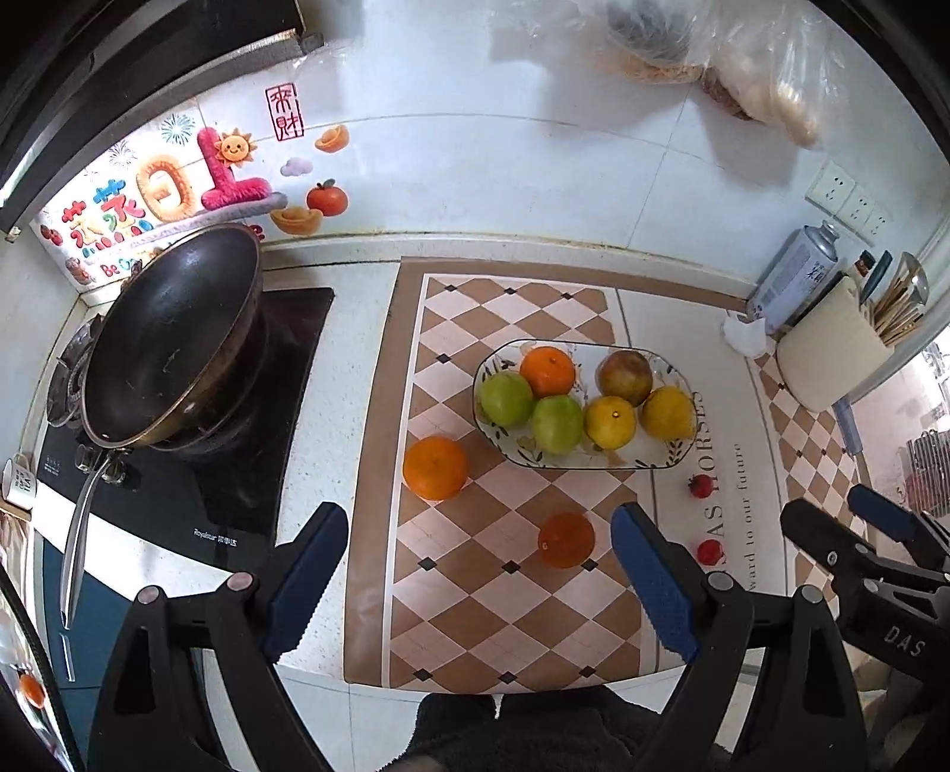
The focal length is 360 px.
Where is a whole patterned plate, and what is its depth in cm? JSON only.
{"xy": [645, 451], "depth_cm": 38.6}
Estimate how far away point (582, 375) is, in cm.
43.1
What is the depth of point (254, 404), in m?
0.397
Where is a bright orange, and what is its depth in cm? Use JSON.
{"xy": [433, 465], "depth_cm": 33.3}
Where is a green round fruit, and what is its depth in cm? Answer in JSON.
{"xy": [506, 398], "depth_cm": 35.6}
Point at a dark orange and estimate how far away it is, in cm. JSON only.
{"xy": [565, 537], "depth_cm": 30.9}
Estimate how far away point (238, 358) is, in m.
0.318
